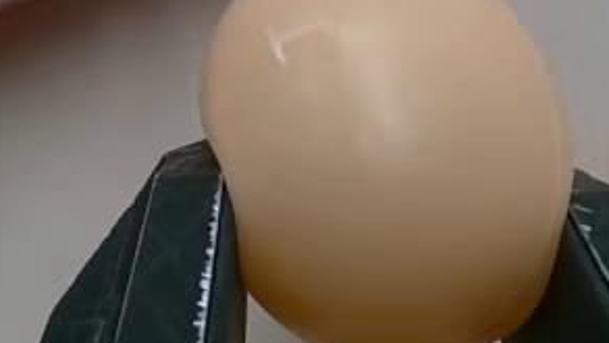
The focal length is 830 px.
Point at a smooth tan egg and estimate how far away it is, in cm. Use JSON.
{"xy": [385, 125], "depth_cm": 7.1}
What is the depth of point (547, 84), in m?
0.080
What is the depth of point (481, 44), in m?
0.077
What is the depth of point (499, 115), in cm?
7.4
